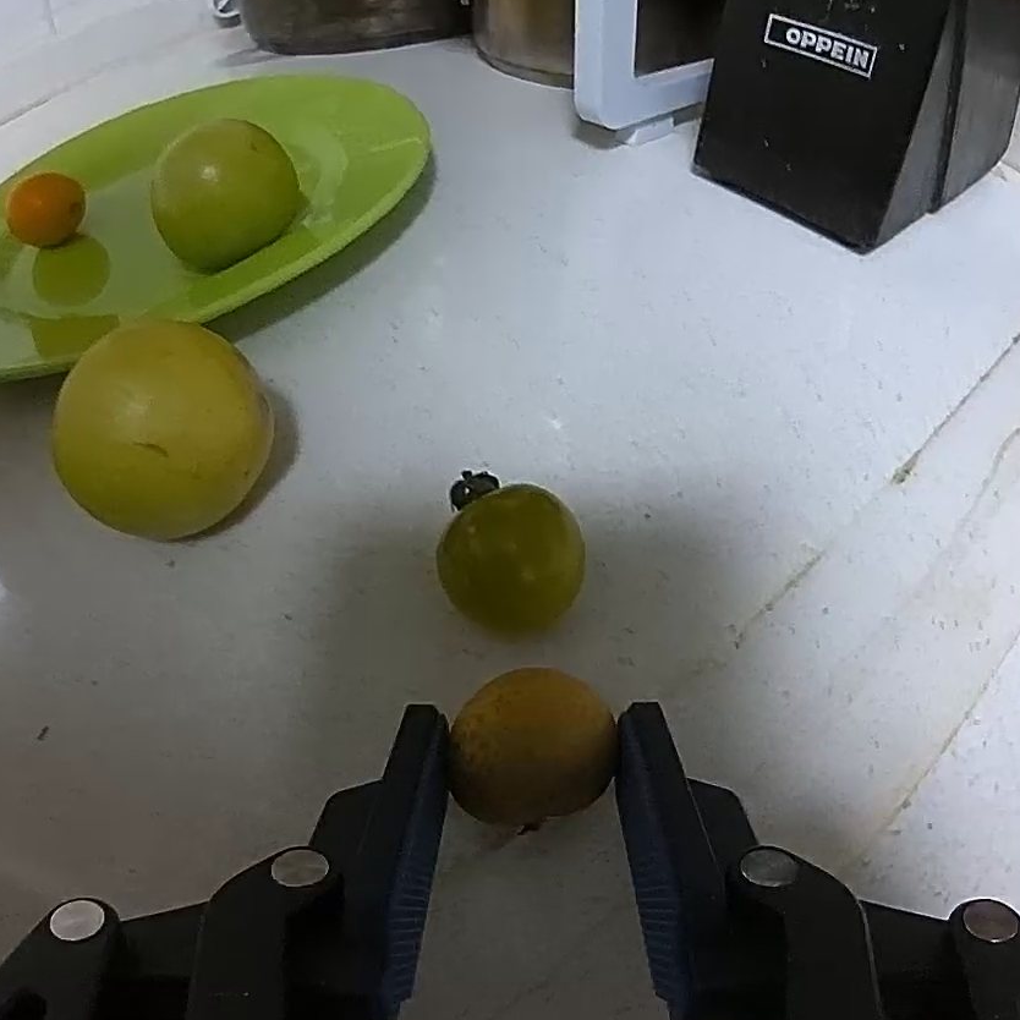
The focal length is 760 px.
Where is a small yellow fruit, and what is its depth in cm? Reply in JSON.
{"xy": [531, 749], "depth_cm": 10.7}
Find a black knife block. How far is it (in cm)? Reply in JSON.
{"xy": [871, 48], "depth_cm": 19.0}
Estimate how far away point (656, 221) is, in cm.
24.7
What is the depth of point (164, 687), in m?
0.142
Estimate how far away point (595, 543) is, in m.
0.163
